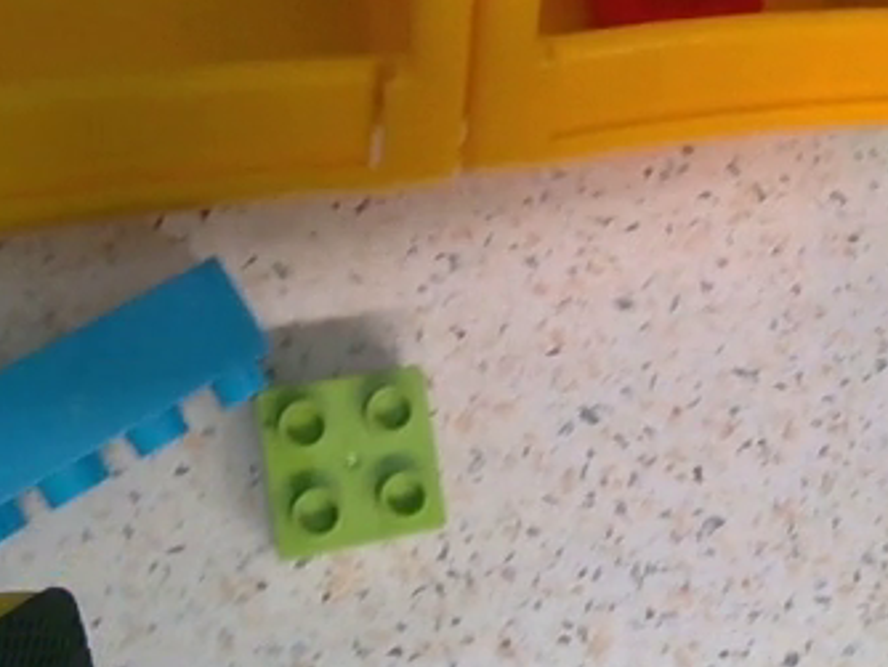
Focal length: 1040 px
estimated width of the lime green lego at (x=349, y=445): 31 mm
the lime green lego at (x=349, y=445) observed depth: 195 mm
